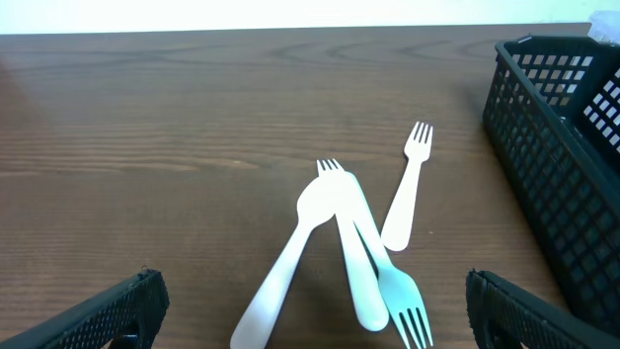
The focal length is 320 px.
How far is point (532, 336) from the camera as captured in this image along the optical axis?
67 millimetres

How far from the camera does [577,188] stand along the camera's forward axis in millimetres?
213

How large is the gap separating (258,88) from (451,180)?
0.265m

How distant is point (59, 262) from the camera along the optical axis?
0.820 ft

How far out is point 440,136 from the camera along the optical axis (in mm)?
352

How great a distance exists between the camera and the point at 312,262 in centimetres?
24.9

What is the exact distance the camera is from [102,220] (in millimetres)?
278

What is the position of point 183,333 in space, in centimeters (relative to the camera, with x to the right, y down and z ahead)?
(-8.5, 10.6, 21.3)

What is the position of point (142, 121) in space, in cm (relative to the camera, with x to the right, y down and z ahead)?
(-19.7, -6.3, 37.7)

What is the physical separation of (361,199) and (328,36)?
360mm

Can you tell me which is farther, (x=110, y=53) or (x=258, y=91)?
(x=110, y=53)

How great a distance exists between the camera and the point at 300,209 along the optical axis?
0.276 meters

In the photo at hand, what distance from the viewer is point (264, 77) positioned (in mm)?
444

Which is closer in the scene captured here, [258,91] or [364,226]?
[364,226]

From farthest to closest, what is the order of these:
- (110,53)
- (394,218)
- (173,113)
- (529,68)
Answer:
(110,53) > (173,113) > (529,68) > (394,218)

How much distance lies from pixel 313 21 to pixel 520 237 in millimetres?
470

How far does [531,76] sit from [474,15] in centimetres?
28.3
